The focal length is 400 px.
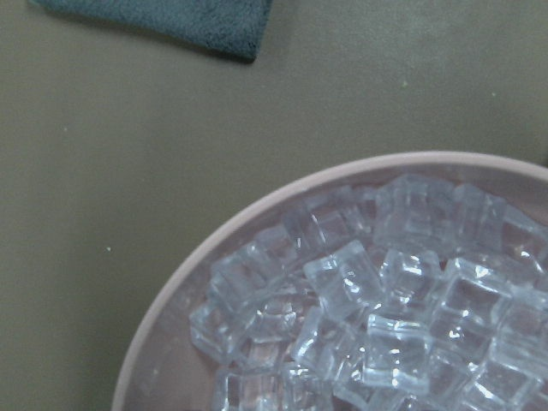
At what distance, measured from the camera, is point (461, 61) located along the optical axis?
20.5 centimetres

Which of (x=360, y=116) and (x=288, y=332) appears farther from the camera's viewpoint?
(x=360, y=116)

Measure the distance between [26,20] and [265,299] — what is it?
0.194m

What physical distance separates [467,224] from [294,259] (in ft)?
0.204

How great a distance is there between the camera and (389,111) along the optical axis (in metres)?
0.209

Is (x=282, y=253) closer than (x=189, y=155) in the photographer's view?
Yes

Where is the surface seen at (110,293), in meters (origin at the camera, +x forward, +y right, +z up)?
(0.224, -0.093, -0.050)

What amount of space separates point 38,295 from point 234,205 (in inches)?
4.90

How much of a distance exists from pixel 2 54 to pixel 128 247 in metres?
0.124

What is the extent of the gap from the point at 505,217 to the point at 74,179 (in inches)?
8.16

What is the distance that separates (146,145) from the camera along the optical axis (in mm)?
215

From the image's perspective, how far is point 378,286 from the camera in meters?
0.158

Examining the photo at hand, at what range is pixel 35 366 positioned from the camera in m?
0.230

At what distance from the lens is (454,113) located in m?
0.208

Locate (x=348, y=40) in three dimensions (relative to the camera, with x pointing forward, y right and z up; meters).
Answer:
(0.206, 0.038, 0.085)

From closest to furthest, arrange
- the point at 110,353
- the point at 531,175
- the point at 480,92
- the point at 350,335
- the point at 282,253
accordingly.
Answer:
the point at 531,175, the point at 282,253, the point at 350,335, the point at 480,92, the point at 110,353

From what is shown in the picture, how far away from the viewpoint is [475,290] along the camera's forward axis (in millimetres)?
150

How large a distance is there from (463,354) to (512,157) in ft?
0.356

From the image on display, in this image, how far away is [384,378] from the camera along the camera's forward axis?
0.171 metres

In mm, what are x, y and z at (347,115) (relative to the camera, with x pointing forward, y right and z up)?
(210, 38, 47)

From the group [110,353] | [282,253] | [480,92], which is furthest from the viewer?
[110,353]

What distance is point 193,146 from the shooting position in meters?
0.214

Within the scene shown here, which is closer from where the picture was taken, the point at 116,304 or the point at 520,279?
the point at 520,279
